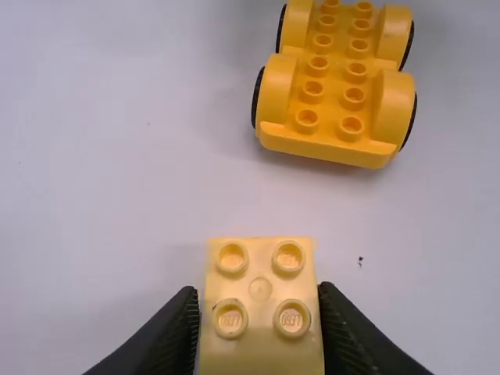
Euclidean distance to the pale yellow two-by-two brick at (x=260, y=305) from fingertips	0.5in
